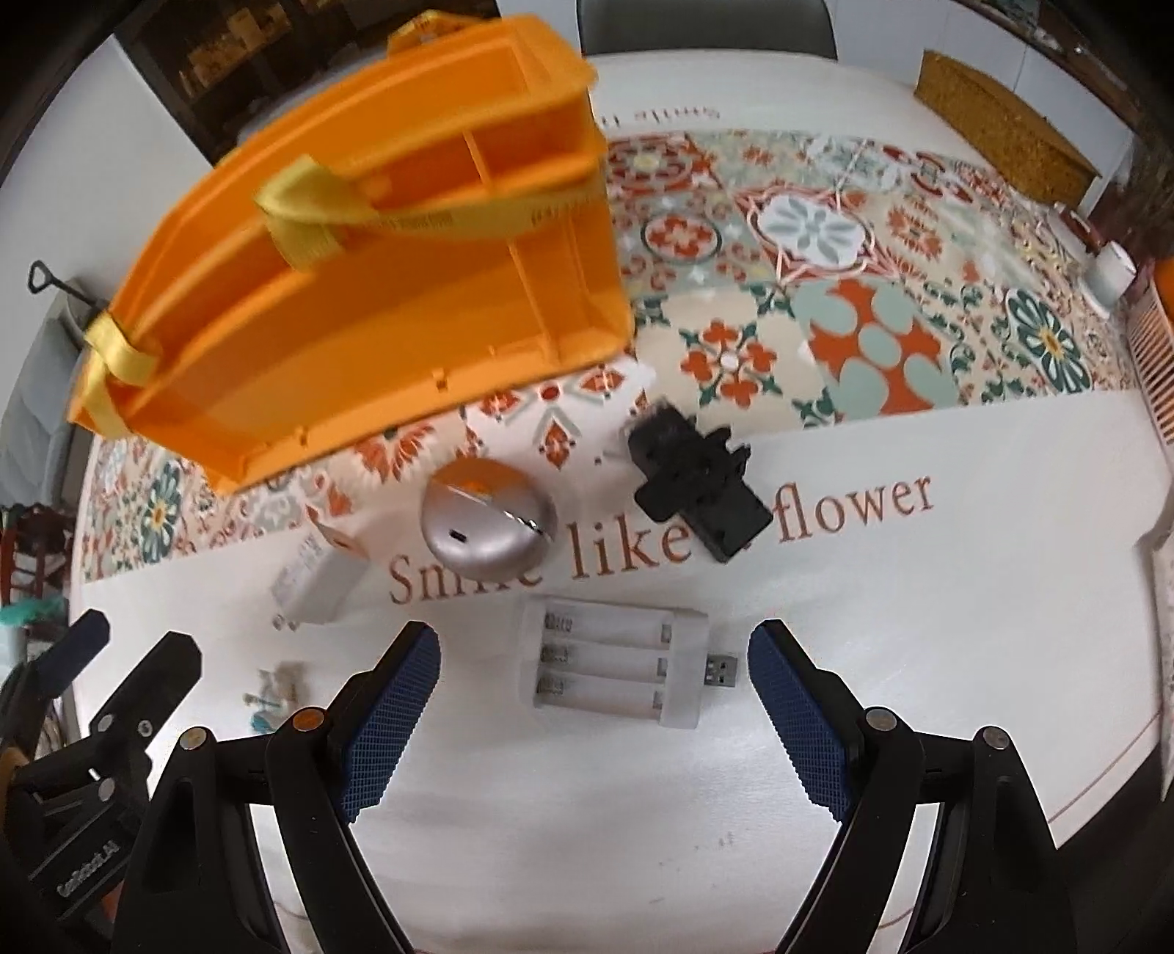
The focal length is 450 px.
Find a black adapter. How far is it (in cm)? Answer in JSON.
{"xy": [694, 484], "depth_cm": 15.4}
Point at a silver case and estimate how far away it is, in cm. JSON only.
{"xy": [485, 525], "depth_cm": 17.7}
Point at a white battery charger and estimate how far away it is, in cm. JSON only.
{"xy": [617, 672], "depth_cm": 17.7}
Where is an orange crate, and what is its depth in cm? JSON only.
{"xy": [367, 279], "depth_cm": 14.2}
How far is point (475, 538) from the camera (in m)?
0.177
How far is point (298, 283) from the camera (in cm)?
11.7
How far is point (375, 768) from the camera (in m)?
0.071
